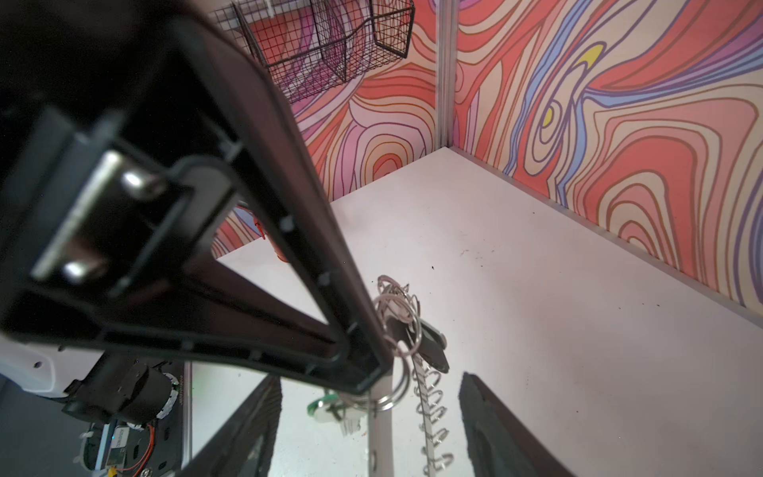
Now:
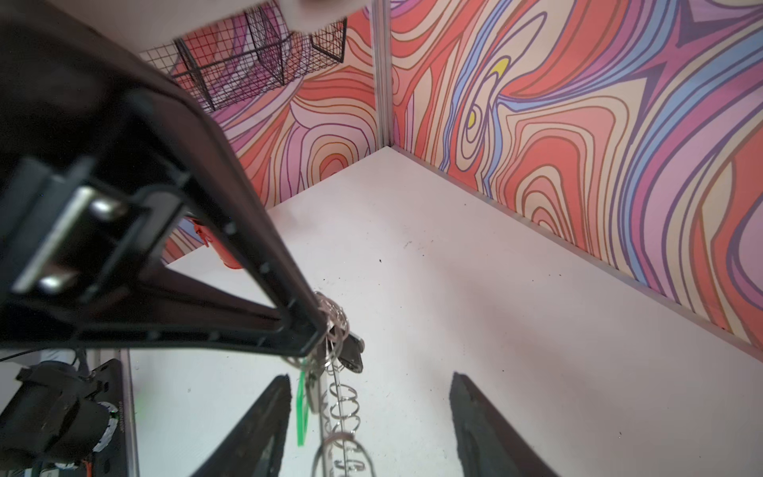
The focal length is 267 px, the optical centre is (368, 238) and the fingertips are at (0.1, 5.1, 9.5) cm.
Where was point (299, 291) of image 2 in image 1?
[362, 312]
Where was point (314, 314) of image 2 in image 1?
[378, 344]
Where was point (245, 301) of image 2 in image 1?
[297, 313]
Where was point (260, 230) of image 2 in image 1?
[323, 229]
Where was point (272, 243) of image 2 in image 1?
[336, 248]
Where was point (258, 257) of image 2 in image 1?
[316, 264]
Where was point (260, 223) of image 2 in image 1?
[324, 220]
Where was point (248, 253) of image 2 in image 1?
[305, 258]
